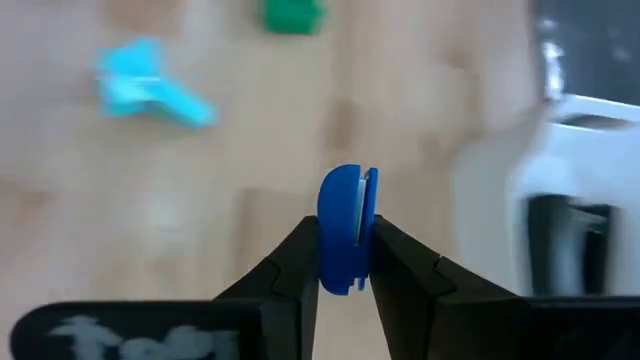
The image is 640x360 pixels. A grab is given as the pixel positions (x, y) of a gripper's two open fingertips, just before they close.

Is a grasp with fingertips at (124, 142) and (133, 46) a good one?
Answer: Yes

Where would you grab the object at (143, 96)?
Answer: [[162, 143], [170, 54]]

